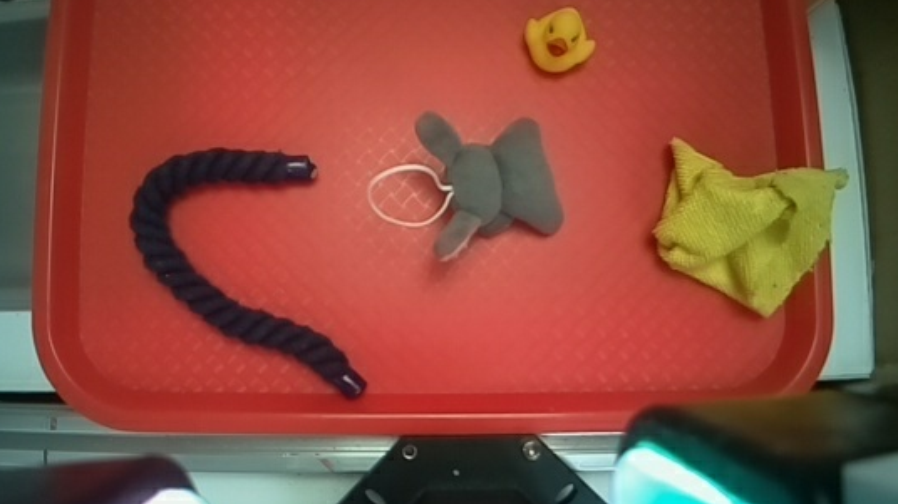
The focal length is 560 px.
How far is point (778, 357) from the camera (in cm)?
28.5
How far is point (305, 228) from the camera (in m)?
0.285
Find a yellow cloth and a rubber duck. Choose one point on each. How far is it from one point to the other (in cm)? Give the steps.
Yellow cloth: at (746, 233), depth ≈ 27.5 cm
Rubber duck: at (560, 44), depth ≈ 28.6 cm
Offset across the image ≈ 13.7 cm
Depth offset = 28.6 - 27.5 = 1.1 cm
Distance = √(offset across the image² + depth offset²) = √(13.7² + 1.1²) = 13.7 cm
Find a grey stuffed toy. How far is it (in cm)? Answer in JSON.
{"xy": [498, 185], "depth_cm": 27.1}
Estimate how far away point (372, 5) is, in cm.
29.1
